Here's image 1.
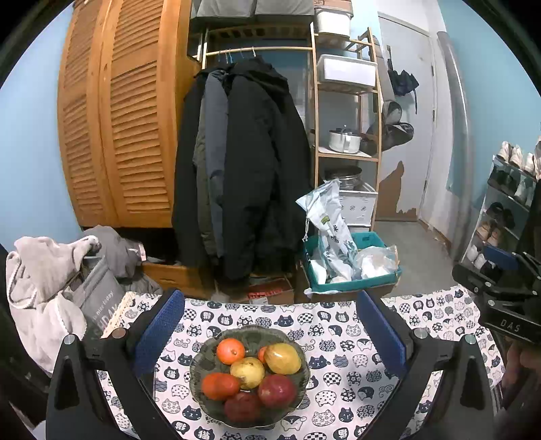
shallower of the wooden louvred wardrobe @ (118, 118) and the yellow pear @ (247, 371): the yellow pear
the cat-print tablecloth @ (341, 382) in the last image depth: 321mm
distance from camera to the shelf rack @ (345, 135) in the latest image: 765mm
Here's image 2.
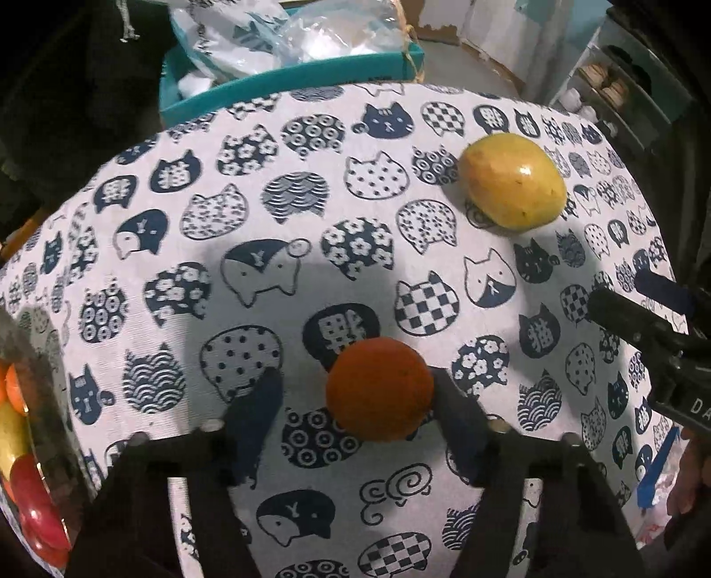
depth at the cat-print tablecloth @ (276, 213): 146mm
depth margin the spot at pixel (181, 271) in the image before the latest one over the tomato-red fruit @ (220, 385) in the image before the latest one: 592mm
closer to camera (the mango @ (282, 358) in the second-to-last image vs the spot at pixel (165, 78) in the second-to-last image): the mango @ (282, 358) in the second-to-last image
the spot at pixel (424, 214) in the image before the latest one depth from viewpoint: 1617mm
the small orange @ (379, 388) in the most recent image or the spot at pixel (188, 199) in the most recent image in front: the small orange @ (379, 388) in the most recent image
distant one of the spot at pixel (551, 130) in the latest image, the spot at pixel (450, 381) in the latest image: the spot at pixel (551, 130) in the latest image
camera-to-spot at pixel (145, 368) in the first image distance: 64mm
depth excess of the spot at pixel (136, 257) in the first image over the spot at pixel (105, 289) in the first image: 328mm
